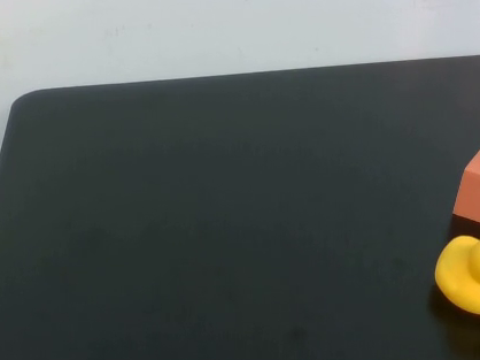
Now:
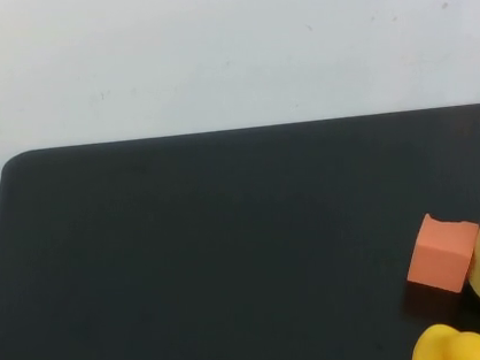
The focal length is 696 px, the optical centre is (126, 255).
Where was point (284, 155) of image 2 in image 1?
[302, 95]
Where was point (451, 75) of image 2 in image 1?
[478, 21]
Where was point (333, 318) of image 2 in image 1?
[351, 237]
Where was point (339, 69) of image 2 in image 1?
[362, 10]
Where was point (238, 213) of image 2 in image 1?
[253, 144]
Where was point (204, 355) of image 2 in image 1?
[214, 269]
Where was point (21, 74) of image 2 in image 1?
[34, 4]
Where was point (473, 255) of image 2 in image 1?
out of view
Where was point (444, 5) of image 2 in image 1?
out of view
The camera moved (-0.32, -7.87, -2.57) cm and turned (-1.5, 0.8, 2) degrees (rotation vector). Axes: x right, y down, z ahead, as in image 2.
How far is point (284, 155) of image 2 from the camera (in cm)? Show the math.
Match in image 1: (302, 95)
Lens distortion: small
With the camera's turn undone = (302, 95) rotated by (1.5, -0.8, -2) degrees = (287, 70)
Shift in y = 70 - 155 = -85 px
Pixels from centre = 70 - 255 = -185 px
Depth = (focal length · move down - pixels from centre · move ahead) / shift = (696 · (-7.87) - (-185) · (-2.57)) / (-85) = (-5477.52 - 475.45) / (-85) = -5952.97 / (-85) = 70.0 cm
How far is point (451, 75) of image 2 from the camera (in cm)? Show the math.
Match in image 1: (478, 21)
Lens distortion: small
With the camera's turn undone = (478, 21) rotated by (1.5, -0.8, -2) degrees = (460, -10)
Shift in y = -10 - 75 = -85 px
Pixels from centre = -10 - 255 = -265 px
Depth = (focal length · move down - pixels from centre · move ahead) / shift = (696 · (-7.87) - (-265) · (-2.57)) / (-85) = (-5477.52 - 681.05) / (-85) = -6158.57 / (-85) = 72.5 cm
